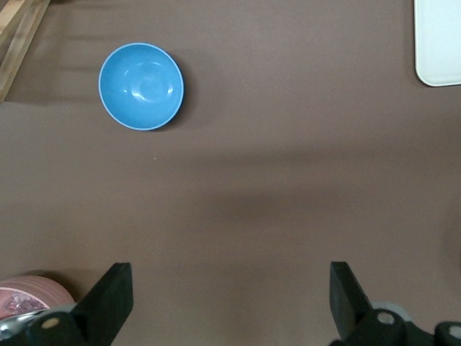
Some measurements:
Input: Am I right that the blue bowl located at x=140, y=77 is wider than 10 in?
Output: no
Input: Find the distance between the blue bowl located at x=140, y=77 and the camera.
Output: Relative to the camera, the blue bowl located at x=140, y=77 sits at a depth of 0.552 m.
